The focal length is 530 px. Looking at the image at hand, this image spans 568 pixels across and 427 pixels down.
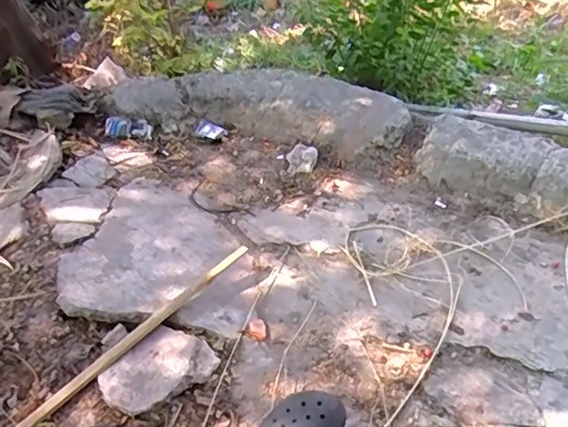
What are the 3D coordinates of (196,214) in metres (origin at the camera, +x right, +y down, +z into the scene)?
(-0.251, 0.003, 1.522)

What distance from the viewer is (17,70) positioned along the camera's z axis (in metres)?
1.86

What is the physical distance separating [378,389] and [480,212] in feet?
2.12

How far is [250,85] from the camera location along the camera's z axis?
1951 mm

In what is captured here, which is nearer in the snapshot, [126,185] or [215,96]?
[126,185]

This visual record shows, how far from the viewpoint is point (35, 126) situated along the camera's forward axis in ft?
5.70

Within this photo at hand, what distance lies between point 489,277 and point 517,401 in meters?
0.33

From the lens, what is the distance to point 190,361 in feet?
3.56

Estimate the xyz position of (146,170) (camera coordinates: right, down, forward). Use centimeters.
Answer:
(-44.4, -14.0, 171.7)

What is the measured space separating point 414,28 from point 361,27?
0.22 meters

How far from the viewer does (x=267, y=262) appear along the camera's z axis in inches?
53.85

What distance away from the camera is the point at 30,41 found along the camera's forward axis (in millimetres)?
1843

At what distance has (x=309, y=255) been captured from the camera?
1.37 meters

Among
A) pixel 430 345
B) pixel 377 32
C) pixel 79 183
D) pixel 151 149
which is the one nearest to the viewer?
pixel 430 345

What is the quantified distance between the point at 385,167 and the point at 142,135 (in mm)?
839

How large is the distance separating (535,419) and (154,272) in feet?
2.84

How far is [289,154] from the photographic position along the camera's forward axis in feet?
5.57

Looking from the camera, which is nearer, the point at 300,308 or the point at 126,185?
the point at 300,308

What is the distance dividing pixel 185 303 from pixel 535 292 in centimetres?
80.1

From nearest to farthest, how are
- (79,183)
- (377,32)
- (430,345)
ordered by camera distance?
(430,345) < (79,183) < (377,32)

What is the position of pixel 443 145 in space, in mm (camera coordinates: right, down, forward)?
(478, -204, 1593)

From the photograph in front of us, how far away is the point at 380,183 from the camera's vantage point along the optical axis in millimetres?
1603

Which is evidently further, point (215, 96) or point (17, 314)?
point (215, 96)
